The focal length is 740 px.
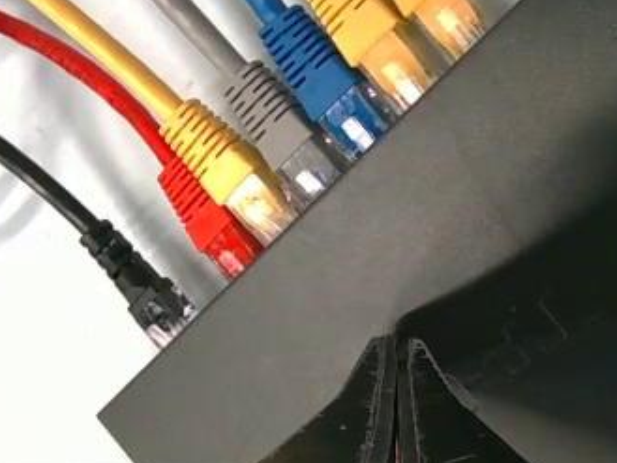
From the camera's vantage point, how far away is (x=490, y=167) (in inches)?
5.35

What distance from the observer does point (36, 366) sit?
0.23m

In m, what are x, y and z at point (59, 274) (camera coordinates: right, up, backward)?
(-0.071, -0.013, -0.222)

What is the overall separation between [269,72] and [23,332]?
0.12m

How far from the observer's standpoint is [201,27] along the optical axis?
0.17 m

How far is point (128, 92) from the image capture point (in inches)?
7.55

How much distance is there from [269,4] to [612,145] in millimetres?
78

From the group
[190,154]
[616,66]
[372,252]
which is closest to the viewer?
[616,66]

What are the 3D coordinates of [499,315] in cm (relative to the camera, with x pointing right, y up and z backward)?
(3.8, -1.7, -14.0)

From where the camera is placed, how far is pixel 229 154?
16.7cm

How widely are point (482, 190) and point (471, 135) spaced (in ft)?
0.03

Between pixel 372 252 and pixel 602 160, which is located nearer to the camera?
pixel 602 160

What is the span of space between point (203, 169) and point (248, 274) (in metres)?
0.03

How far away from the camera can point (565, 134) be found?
0.13m

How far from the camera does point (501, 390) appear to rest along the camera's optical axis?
0.468 ft

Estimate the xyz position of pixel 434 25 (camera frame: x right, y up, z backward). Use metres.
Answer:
(0.025, 0.041, -0.146)

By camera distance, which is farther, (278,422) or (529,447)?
(278,422)

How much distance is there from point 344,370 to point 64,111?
4.27 inches

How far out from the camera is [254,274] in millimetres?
164

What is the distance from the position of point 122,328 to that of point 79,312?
0.02 m

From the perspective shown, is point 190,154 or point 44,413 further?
point 44,413

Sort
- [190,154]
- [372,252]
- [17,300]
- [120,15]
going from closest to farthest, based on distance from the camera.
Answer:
[372,252] < [190,154] < [120,15] < [17,300]

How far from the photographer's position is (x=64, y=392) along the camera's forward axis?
0.23m
